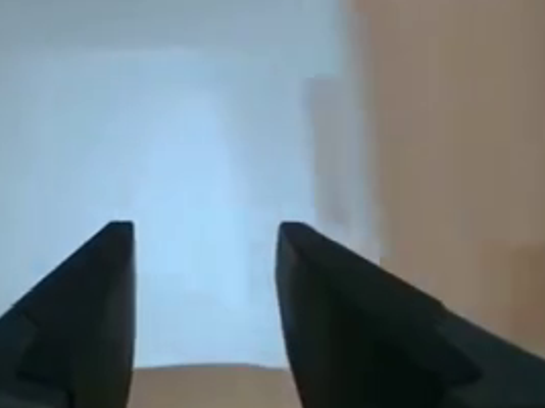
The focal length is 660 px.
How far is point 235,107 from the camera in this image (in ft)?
0.97

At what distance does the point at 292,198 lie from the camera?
296 millimetres

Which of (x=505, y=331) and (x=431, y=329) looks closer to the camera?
(x=431, y=329)

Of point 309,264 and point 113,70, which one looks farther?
point 113,70

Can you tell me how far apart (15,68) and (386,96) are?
0.17 m

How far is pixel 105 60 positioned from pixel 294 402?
6.53 inches

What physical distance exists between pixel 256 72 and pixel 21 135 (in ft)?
0.35

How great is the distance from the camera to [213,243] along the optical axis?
0.28 m

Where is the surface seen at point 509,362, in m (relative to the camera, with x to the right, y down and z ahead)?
(0.023, 0.015, 0.072)

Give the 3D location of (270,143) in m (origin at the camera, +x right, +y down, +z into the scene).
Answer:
(-0.002, -0.027, 0.296)

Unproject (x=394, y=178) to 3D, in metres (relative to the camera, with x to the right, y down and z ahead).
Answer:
(0.052, -0.012, 0.309)

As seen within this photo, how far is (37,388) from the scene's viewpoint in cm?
5.6

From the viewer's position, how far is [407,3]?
32.3 centimetres

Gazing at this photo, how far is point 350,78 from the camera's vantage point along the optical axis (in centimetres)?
31.0

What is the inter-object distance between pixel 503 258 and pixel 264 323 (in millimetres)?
111

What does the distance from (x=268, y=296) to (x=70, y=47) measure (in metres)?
0.14

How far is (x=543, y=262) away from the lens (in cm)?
32.1

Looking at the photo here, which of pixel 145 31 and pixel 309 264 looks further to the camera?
pixel 145 31

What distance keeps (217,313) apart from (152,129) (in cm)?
8.3

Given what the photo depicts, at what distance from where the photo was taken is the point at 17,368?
0.196 ft

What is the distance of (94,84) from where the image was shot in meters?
0.28
